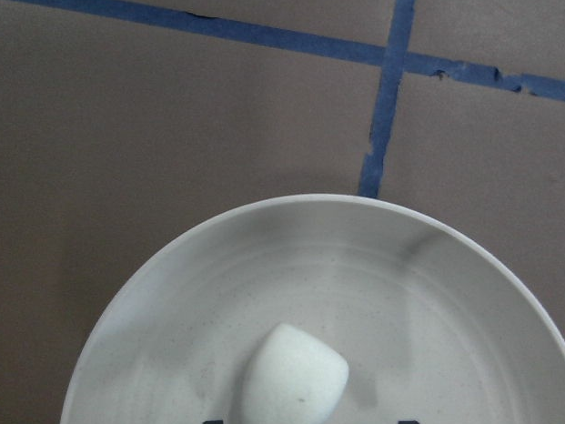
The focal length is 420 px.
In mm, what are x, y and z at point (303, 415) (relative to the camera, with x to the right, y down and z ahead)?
(8, 78, 163)

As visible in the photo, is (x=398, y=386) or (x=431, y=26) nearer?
(x=398, y=386)

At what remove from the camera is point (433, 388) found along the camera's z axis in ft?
0.58

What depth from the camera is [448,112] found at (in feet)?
0.64

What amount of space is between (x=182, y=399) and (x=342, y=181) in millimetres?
117

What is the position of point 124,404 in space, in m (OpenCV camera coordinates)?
(-0.064, 0.078, 0.171)

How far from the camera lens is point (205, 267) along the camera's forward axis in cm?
17.4

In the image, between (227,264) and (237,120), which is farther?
(237,120)

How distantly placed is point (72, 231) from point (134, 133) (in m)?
0.05

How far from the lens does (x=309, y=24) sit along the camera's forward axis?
20.2 centimetres

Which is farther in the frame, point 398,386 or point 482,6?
point 482,6

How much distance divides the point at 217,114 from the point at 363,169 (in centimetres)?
7.2

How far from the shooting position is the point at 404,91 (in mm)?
196

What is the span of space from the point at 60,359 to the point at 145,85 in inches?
5.19

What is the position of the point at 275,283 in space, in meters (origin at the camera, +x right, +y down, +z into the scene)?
(-0.003, 0.031, 0.182)

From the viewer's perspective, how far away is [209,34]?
0.668 ft

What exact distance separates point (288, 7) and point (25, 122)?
13.8 cm

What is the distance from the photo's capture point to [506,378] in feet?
0.57

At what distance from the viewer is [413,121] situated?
0.637ft

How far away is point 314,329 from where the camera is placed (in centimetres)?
18.1

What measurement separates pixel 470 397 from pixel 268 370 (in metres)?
0.08
